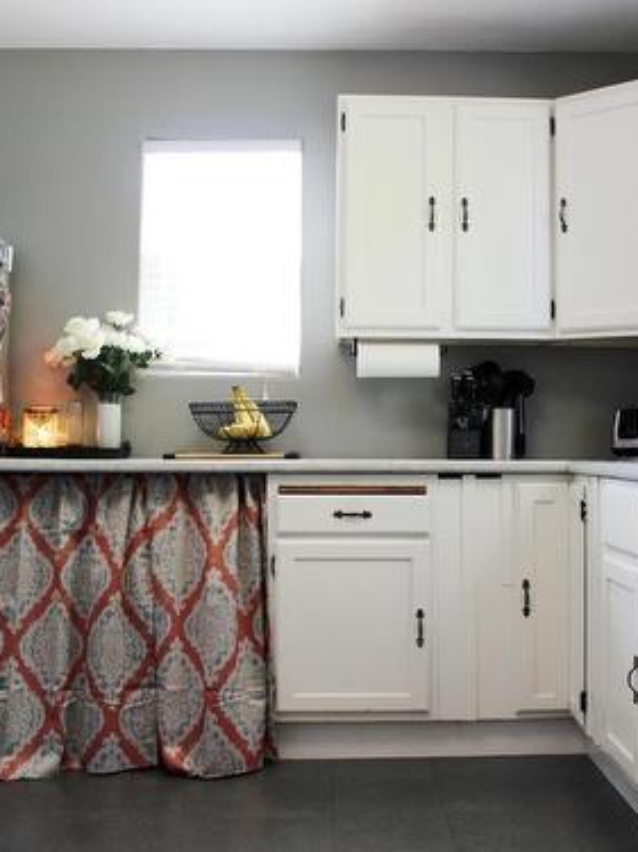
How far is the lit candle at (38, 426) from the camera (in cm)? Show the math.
Edge pixels: (40, 405), (40, 448)
True size: about 15.3 cm
Size in the image = 448 - 405 = 43 px
Focal length: about 950 px
Depth = focal length * true size / size in the image = 950 * 15.3 / 43 = 338.0 cm
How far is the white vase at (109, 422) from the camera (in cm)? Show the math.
Edge pixels: (109, 401), (108, 448)
True size: about 16.7 cm
Size in the image = sqrt((109 - 108)^2 + (448 - 401)^2) = 47 px
Depth = focal length * true size / size in the image = 950 * 16.7 / 47 = 337.6 cm
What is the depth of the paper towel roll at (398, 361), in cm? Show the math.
Edge pixels: (355, 359), (441, 359)
True size: about 29.9 cm
Size in the image = 441 - 355 = 86 px
Depth = focal length * true size / size in the image = 950 * 29.9 / 86 = 330.3 cm
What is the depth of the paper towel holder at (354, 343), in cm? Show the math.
Edge pixels: (339, 347), (445, 347)
True size: about 38.5 cm
Size in the image = 445 - 339 = 106 px
Depth = focal length * true size / size in the image = 950 * 38.5 / 106 = 345.0 cm
